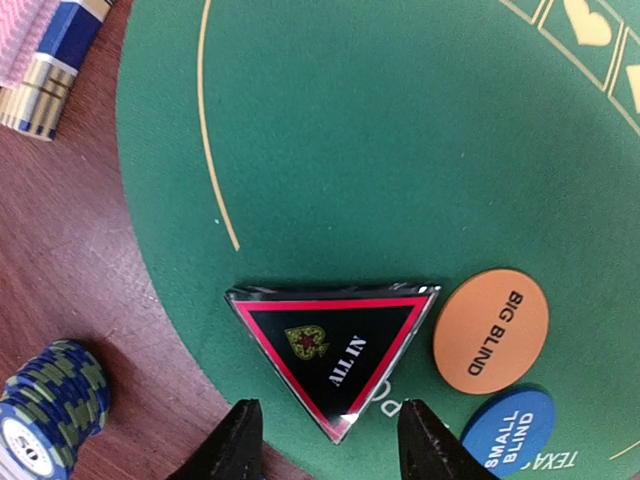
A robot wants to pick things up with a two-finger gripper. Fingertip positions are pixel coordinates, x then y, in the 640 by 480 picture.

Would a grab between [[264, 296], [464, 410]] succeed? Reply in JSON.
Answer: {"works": false, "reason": "finger_hits_object"}

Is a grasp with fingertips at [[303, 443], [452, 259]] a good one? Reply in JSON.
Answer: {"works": true}

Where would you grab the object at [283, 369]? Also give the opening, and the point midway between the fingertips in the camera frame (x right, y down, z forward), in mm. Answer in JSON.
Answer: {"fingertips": [[197, 294], [423, 367]], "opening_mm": 83, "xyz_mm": [-4, 33, 111]}

